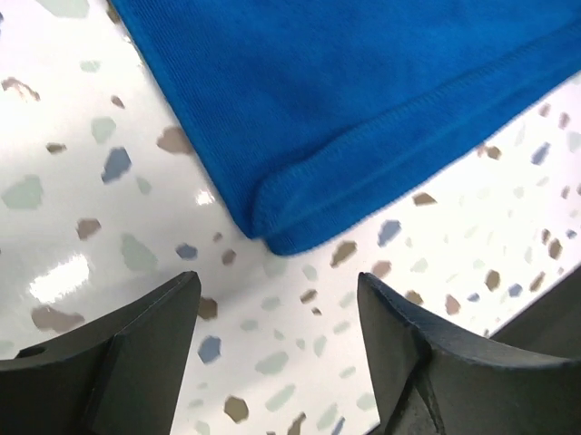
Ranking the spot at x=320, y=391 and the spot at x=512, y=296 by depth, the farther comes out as the spot at x=512, y=296.
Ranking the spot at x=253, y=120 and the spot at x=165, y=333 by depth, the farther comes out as the spot at x=253, y=120.
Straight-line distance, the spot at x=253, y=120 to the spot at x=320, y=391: 0.172 m.
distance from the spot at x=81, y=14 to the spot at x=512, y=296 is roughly 0.325 m
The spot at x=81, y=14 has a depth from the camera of 0.128 m.
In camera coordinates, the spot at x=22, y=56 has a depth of 0.125 m.
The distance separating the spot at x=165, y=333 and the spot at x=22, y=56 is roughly 0.111 m.
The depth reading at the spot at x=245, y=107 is 0.155 m.
